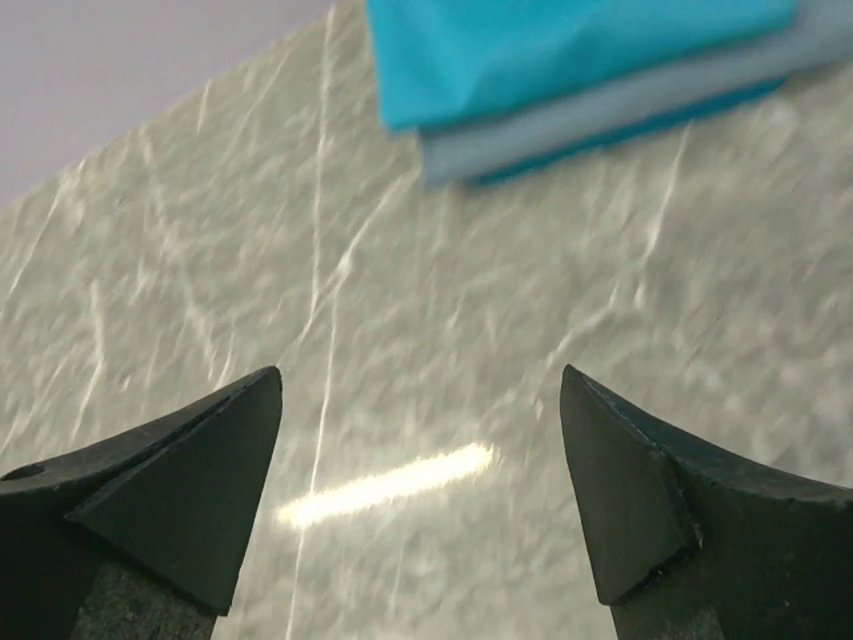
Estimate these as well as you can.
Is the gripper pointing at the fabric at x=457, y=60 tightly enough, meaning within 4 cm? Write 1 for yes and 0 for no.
1
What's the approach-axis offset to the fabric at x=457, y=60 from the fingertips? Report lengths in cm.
Approx. 24.0 cm.
